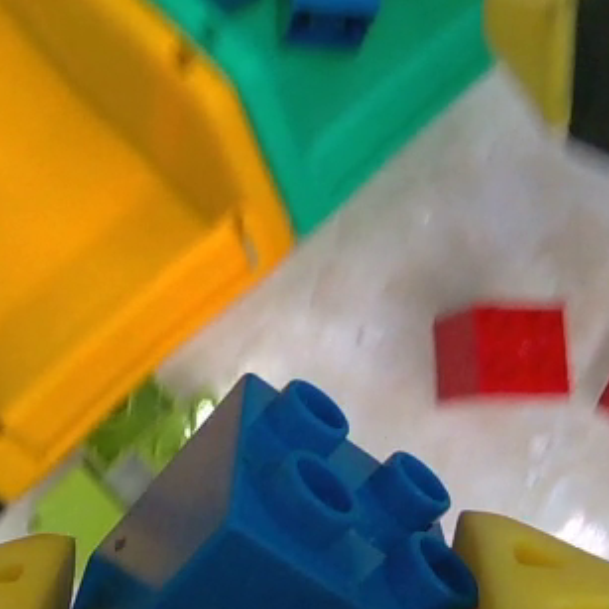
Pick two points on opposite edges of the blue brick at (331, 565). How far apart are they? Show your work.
Real size: about 4.4 cm
Edges: (90, 565), (463, 565)
Size in pixels = 463 - 90 = 373 px
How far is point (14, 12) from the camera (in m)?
0.278
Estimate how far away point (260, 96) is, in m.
0.216
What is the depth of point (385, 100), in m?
0.256
